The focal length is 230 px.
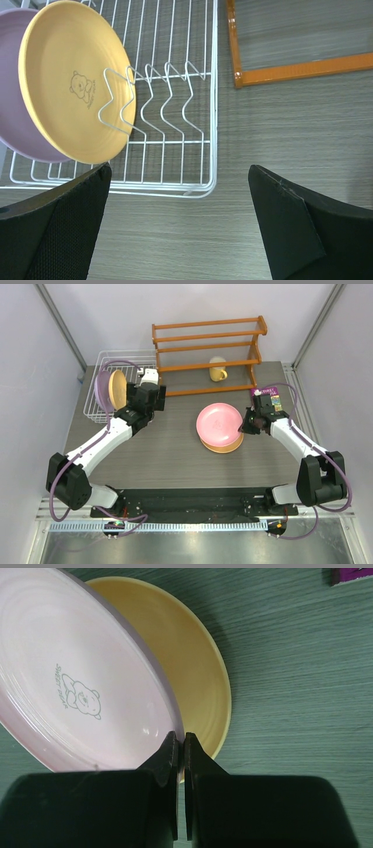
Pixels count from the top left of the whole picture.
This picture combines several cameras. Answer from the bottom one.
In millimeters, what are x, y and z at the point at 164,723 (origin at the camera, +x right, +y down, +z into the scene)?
(-15, 10, 148)

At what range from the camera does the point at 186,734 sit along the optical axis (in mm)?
134

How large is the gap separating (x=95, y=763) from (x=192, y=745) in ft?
0.440

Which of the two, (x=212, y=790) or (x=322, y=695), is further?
(x=322, y=695)

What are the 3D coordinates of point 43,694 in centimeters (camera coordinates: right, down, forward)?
(-12.4, -1.2, 19.4)

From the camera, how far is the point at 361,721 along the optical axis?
0.177m

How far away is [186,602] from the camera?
0.615 feet

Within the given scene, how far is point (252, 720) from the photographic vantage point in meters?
0.207

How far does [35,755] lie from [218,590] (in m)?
0.221

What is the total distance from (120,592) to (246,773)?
20.2 centimetres

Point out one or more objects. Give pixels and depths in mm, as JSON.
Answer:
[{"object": "pink plate", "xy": [76, 679], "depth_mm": 169}]

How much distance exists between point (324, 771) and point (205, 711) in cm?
12.0

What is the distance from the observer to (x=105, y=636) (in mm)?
130

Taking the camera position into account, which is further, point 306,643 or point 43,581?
point 306,643

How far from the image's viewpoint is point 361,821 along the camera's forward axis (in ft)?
0.686

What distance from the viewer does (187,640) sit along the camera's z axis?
0.193m

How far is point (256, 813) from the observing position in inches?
1.22

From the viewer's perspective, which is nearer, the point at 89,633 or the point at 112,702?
the point at 89,633
